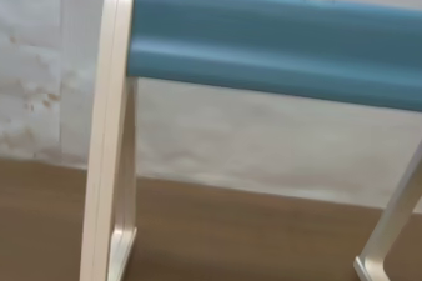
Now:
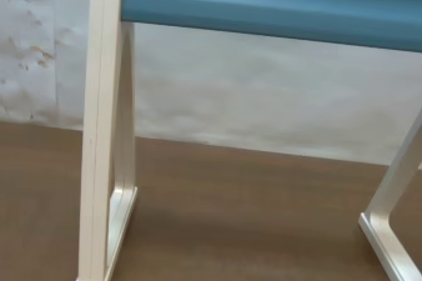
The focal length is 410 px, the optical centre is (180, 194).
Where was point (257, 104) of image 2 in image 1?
[255, 147]
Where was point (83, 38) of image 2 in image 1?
[87, 81]
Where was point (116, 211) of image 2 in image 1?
[116, 252]
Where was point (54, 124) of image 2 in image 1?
[56, 162]
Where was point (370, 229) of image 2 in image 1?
[364, 273]
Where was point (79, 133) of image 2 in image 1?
[81, 172]
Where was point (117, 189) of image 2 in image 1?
[117, 230]
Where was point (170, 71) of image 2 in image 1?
[171, 115]
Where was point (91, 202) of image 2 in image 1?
[93, 246]
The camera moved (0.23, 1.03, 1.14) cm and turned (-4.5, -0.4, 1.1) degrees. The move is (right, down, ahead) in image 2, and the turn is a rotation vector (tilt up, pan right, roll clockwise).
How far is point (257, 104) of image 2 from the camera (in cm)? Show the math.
Same point in image 1: (255, 147)
Lens distortion: small
Corrected for the turn = (255, 147) rotated by (4.5, 0.4, -1.1) degrees = (258, 112)
Disparity in y = 112 - 104 = 8 px, too small to triangulate
Depth: about 60.1 cm
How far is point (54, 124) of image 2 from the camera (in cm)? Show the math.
Same point in image 1: (56, 162)
Lens distortion: small
Corrected for the turn = (56, 162) rotated by (4.5, 0.4, -1.1) degrees = (57, 132)
Disparity in y = 132 - 124 = 8 px, too small to triangulate
Depth: about 63.2 cm
